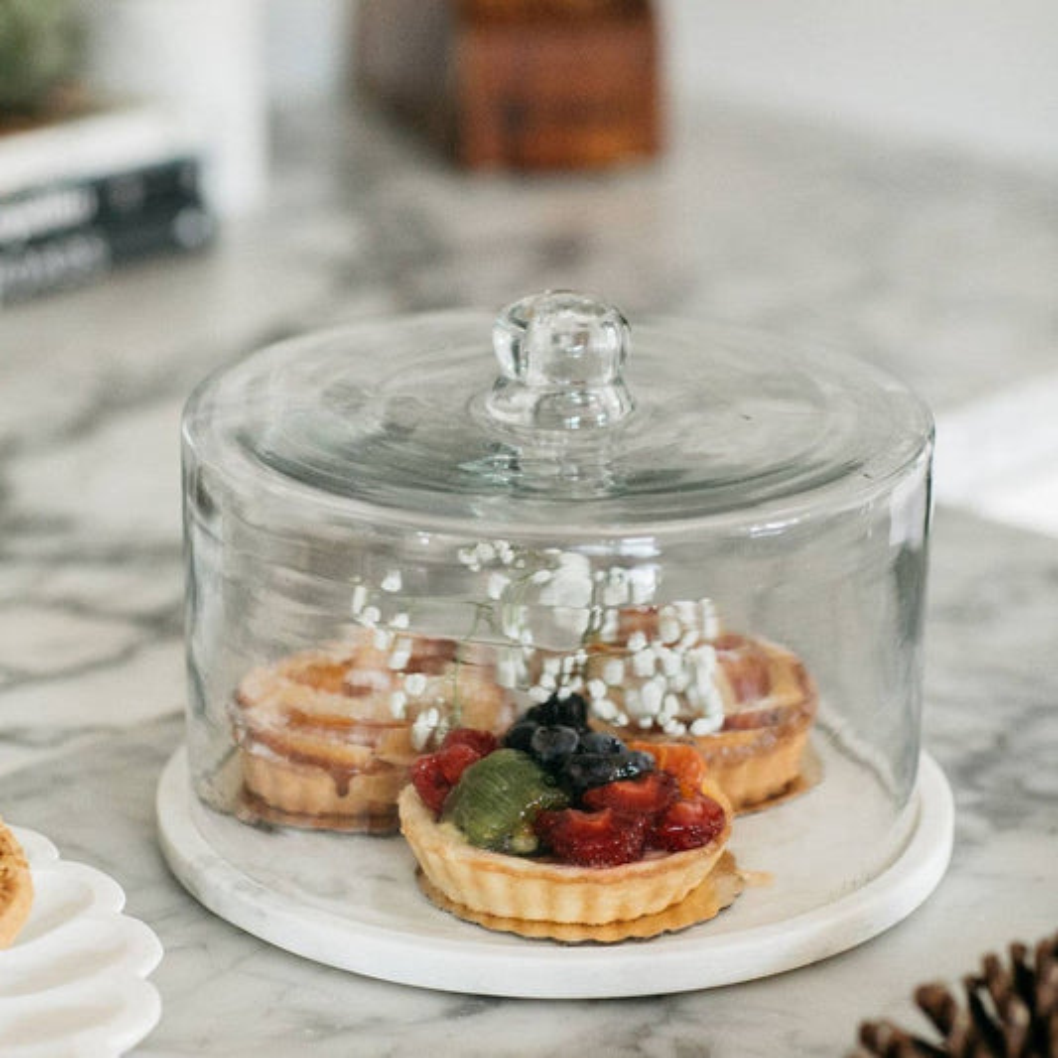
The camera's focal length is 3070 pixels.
What is the depth value of the fruit tart seen at <562, 826>, in centimetres? Answer in JSON.
=> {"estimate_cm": 93.7}
is the fruit tart seen at <562, 826> thinner than 22 cm across
Answer in JSON.
=> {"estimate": true}
How wide is the glass dome seen at <558, 566>, so I know how far to open the claw, in centimetres? Answer in JSON.
=> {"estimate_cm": 23.7}
How long is the white marble plate seen at <467, 957>, as best you can tell, in centimetres? Answer in JSON.
=> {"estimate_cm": 23.1}
